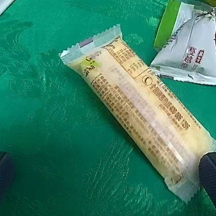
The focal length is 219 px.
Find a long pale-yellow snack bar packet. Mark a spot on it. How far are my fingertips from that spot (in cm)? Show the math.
Where the fingertips would meet: pixel (105, 147), depth ≈ 13.1 cm
Long pale-yellow snack bar packet: pixel (138, 106), depth ≈ 11.7 cm
Ahead = object depth − fingertip depth = 11.7 − 13.1 = -1.4 cm
Right of the fingertips ≈ 1.8 cm
Down from the fingertips ≈ -2.6 cm
Total distance = √(ahead² + right² + down²) = √((-1.4)² + 1.8² + (-2.6)²) = 3.5 cm
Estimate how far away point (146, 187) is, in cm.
10.7
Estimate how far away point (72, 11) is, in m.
0.196
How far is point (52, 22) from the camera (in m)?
0.185
